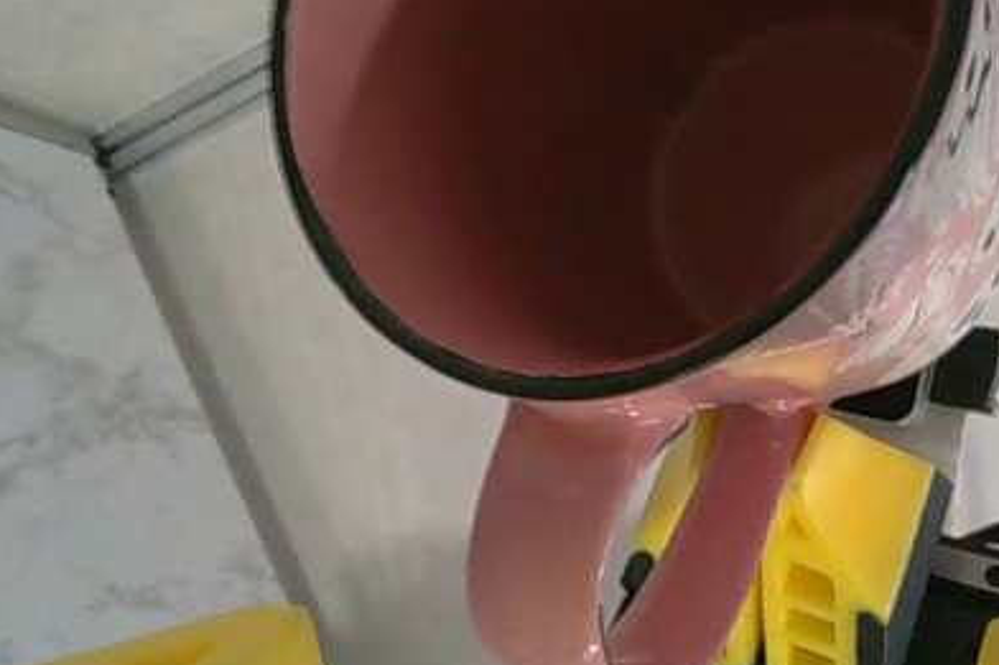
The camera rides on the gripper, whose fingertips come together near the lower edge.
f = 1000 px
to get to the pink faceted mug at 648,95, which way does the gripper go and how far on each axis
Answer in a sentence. Move 0.1 in left, 0.9 in up and 4.6 in forward.
